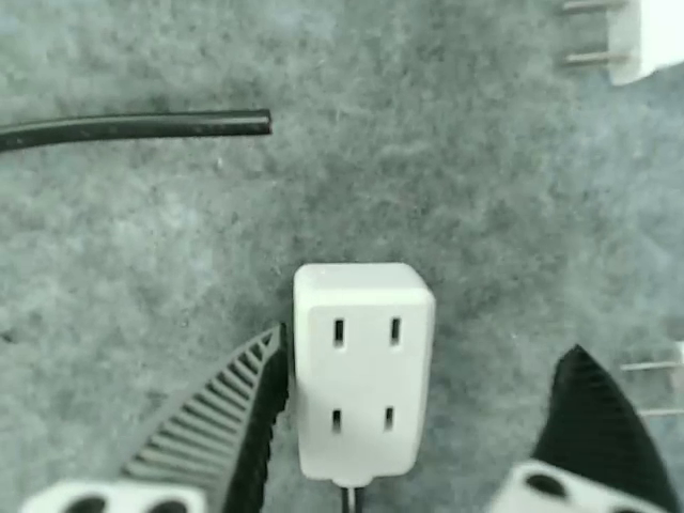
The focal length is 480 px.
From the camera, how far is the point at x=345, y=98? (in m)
0.117 m
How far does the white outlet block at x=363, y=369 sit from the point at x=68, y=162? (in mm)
81 mm
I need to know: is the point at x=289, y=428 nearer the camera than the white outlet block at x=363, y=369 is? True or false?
false
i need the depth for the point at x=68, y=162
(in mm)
110 mm
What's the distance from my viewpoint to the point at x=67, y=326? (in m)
0.116 m
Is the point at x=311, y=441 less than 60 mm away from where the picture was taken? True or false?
false
